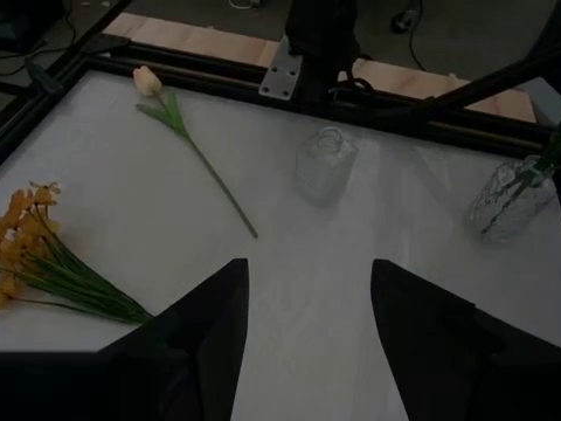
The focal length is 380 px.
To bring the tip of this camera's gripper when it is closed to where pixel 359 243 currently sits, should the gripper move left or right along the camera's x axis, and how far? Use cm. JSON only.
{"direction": "right", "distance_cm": 8.4}

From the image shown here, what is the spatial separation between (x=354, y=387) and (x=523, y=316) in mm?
210

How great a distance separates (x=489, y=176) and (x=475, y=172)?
0.020 metres

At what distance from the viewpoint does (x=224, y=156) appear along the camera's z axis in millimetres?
519

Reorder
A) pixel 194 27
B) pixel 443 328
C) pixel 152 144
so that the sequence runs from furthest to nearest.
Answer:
pixel 194 27 > pixel 152 144 > pixel 443 328

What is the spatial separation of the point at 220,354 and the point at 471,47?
2.902 metres

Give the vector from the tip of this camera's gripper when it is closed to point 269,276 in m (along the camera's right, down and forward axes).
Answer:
(-0.022, 0.052, 0.306)

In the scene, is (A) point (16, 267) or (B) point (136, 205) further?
(B) point (136, 205)

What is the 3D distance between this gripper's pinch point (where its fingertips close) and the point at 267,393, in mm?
278

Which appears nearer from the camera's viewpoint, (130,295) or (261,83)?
(130,295)

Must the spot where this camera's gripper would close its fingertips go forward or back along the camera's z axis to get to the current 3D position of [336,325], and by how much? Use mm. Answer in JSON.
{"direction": "forward", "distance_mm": 278}

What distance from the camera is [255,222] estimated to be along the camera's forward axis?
0.457m

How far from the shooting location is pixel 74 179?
1.559ft

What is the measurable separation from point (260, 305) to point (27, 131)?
0.404m

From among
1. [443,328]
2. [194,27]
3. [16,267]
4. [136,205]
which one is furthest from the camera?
[194,27]

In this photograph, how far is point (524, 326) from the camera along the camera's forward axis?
403 millimetres

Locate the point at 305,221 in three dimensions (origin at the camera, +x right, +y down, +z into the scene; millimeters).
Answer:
(30, 14, 464)

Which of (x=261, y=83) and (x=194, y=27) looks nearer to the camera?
(x=261, y=83)

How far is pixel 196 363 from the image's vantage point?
0.060m

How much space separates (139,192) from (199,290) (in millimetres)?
419

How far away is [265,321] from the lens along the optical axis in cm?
38.5

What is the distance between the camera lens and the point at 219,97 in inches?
23.35

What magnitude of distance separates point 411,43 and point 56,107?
238.6cm

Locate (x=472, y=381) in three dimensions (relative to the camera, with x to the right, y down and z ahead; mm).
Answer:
(31, 28, 60)

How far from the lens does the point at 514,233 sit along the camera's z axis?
0.457 meters

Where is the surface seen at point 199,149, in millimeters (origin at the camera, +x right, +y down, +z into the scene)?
(-112, -85, 522)

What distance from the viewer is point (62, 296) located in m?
0.369
